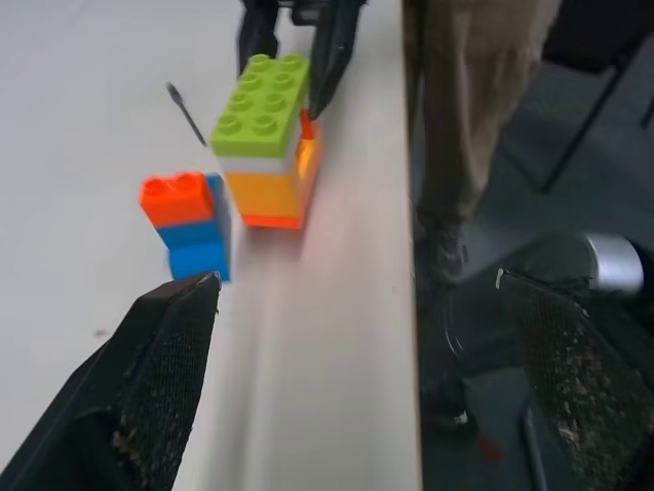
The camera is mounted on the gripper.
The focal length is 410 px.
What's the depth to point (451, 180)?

82.5 centimeters.

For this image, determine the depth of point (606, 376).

6.5 centimeters.

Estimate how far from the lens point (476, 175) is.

82.3 centimeters.

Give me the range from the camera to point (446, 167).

80.3 centimeters.

